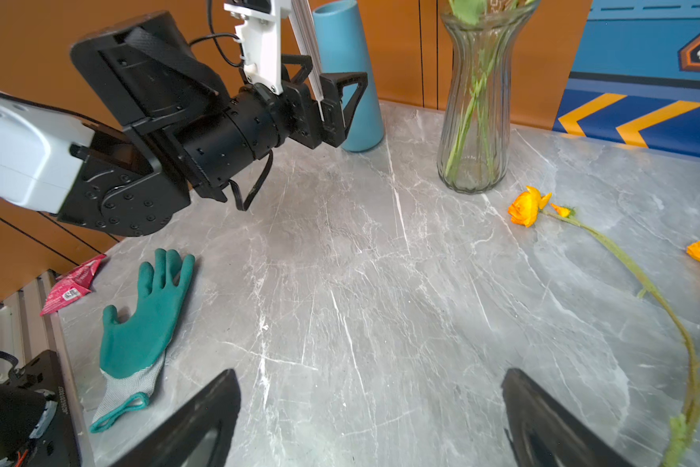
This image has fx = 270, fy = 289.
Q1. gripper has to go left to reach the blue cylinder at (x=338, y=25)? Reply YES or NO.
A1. YES

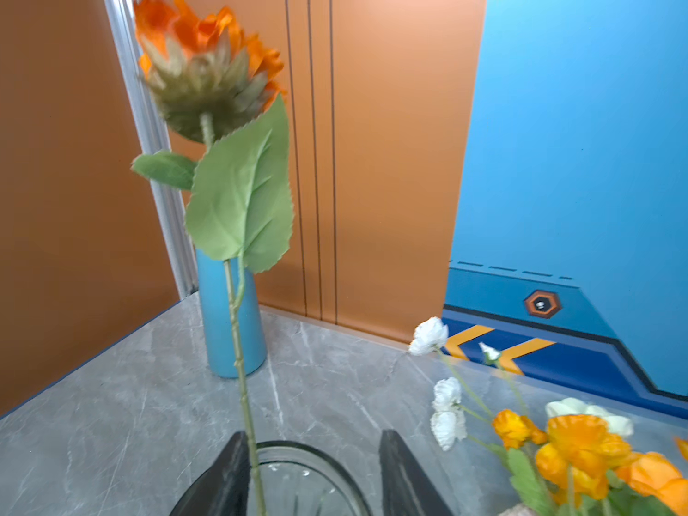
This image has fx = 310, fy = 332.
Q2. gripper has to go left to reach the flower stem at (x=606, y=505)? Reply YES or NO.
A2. NO

